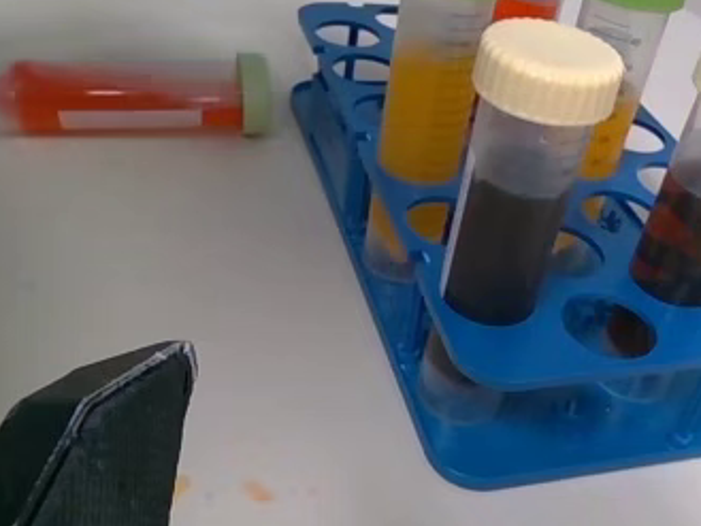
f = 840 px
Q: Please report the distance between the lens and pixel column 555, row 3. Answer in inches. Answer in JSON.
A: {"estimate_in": 13.4}
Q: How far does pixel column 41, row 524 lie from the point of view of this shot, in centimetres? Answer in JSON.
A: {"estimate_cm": 6.4}
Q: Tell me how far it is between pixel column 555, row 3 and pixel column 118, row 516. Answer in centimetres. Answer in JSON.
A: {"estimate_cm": 31.0}
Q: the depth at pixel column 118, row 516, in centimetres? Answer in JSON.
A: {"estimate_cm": 7.8}
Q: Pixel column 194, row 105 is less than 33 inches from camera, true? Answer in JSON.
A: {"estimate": true}
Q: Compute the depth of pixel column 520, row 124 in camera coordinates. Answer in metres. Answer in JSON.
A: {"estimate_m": 0.195}
